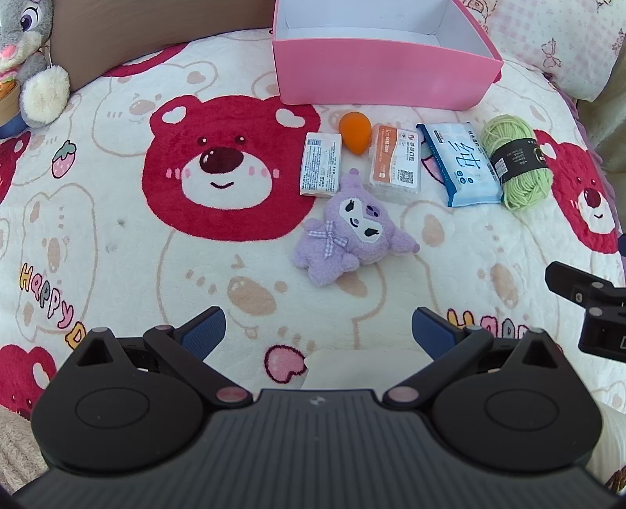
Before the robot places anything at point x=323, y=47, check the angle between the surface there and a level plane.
86 degrees
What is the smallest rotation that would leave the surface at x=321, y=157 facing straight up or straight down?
1 degree
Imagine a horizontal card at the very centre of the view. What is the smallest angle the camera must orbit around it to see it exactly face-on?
18 degrees
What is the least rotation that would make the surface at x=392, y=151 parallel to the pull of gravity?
88 degrees
